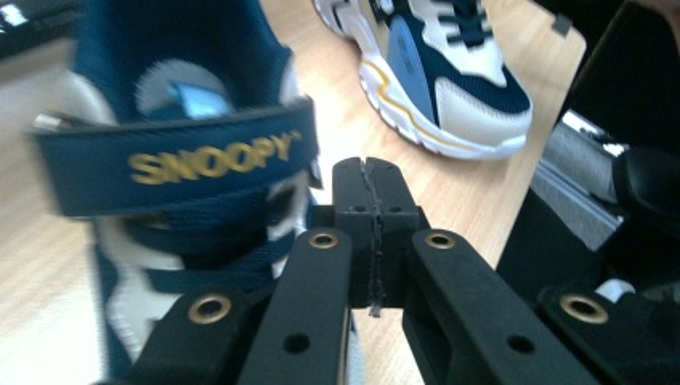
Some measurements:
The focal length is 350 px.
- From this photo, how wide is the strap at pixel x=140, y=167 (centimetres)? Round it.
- Roughly 2 cm.
